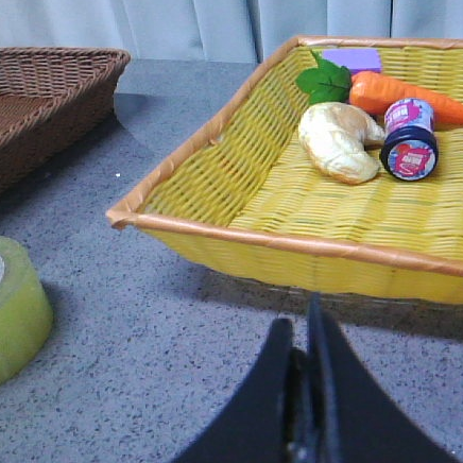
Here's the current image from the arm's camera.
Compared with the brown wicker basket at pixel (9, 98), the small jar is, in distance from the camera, closer.
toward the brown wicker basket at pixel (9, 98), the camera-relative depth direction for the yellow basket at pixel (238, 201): farther
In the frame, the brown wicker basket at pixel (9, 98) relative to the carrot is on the left.
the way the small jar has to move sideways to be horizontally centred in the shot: left.
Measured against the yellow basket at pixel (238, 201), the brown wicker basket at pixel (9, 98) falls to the left in the image.
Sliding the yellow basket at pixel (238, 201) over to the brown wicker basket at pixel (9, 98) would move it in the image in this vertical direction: up.
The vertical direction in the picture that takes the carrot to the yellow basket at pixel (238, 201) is down.
